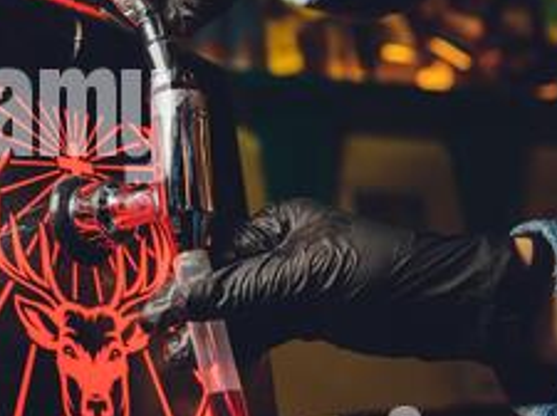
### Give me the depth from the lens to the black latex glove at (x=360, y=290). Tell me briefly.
Roughly 84.0 centimeters from the viewpoint.

